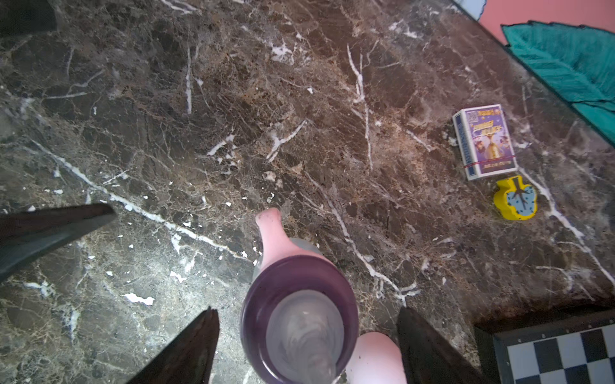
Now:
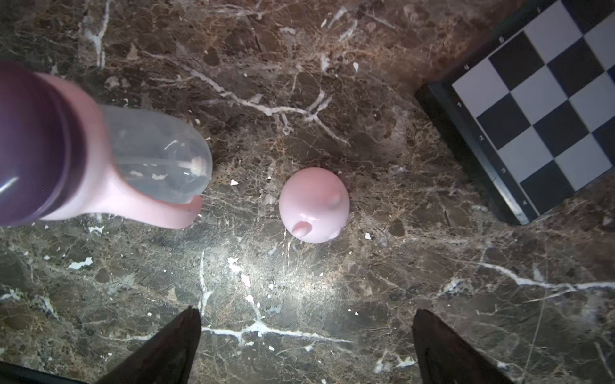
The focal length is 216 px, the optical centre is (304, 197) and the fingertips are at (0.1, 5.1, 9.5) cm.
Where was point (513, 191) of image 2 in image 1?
out of view
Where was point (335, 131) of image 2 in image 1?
[412, 317]
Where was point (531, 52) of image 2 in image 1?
[557, 356]
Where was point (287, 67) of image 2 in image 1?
[399, 251]
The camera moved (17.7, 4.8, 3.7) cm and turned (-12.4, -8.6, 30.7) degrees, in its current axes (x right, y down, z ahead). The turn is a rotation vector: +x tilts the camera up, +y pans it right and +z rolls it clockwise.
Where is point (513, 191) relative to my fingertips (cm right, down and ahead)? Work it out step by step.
Same point in image 1: out of view, so can't triangulate
Depth by eye ≈ 18.4 cm
Right of the camera = (x - centre x) * depth / focal length = (513 - 304) * 18.4 / 216 = 17.8 cm
Down from the camera = (y - centre y) * depth / focal length = (191 - 197) * 18.4 / 216 = -0.5 cm
From the fingertips = (right, down, depth) - fingertips = (17.8, -0.5, 18.4) - (0.1, 5.1, 9.5) = (17.7, -5.6, 8.9) cm
Between the fingers? no
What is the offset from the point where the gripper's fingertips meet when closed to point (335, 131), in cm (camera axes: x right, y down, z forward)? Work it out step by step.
Same point in image 1: (412, 317)
Lens distortion: small
Without the rotation = (412, 317) rotated by (12.4, 8.6, -30.7) degrees = (484, 192)
Parallax in x = 484 - 335 = 149 px
Pixels from centre = 484 - 304 = 180 px
Depth = (focal length * move right - pixels from centre * move ahead) / parallax = (216 * 17.7 - 180 * 3.7) / 149 = (3823.2 - 666) / 149 = 3157.2 / 149 = 21.2 cm
Right of the camera ≈ 3.0 cm
Down from the camera ≈ -6.0 cm
From the fingertips = (right, down, depth) - fingertips = (3.0, -6.0, 21.2) - (0.1, 5.1, 9.5) = (2.9, -11.1, 11.7) cm
Between the fingers? no
